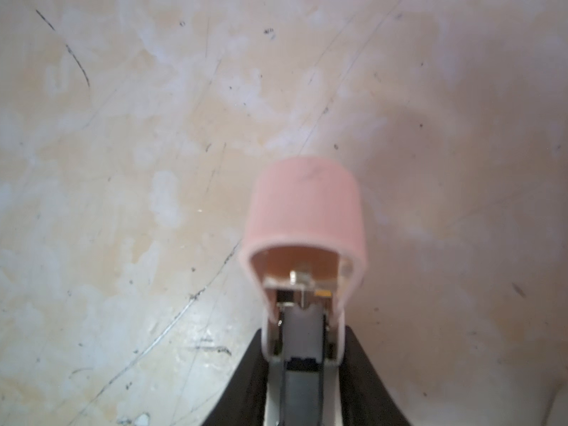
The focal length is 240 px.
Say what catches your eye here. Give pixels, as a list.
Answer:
- pink stapler [305, 206]

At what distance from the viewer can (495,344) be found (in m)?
0.092

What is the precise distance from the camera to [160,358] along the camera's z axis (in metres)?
0.112

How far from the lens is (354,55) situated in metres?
0.102

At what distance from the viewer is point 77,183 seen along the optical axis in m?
0.120

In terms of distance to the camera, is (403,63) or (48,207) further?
(48,207)

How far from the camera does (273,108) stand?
4.21 inches

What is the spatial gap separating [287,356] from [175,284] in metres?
0.061

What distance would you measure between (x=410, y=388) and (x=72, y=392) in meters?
0.151

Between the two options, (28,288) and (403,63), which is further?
(28,288)

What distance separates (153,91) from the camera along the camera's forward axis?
11.5cm

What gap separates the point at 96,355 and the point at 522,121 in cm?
21.1

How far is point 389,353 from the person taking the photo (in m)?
0.098

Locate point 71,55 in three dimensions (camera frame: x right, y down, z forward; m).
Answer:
(-0.102, -0.071, 0.122)

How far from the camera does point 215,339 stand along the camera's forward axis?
0.109 meters

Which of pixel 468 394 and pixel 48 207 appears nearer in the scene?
pixel 468 394

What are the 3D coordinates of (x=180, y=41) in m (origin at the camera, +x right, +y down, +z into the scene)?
(-0.048, -0.075, 0.114)

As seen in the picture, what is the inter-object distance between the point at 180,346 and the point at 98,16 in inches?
5.96
